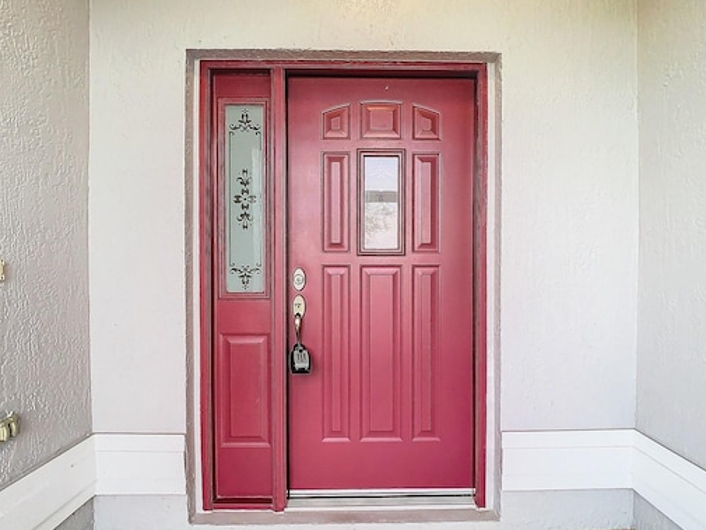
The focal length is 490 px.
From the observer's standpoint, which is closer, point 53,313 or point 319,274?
point 53,313

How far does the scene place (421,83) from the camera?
2.11 meters

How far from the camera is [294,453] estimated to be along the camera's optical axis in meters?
2.12

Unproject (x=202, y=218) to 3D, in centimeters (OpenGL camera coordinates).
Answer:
(-62, 19, -204)

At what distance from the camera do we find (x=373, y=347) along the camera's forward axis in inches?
83.3

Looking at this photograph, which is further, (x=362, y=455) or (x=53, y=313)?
(x=362, y=455)

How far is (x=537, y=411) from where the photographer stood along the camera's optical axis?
1933 millimetres

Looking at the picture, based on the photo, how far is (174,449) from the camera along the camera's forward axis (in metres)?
1.96

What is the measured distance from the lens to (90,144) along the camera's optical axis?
6.47ft

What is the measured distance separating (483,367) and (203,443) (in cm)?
120

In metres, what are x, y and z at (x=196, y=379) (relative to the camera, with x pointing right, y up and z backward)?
(-0.64, -0.47, -2.03)

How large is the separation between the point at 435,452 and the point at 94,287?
1560 millimetres

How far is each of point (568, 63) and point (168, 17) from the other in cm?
159

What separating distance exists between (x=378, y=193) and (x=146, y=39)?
1088 mm

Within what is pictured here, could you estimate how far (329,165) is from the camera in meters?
2.13

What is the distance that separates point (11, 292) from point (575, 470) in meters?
2.12

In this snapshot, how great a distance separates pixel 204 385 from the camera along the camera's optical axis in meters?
2.05

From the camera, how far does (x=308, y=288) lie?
2123 mm

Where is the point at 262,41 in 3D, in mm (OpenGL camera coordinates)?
(-354, 877, -1965)

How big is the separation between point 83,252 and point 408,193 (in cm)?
131
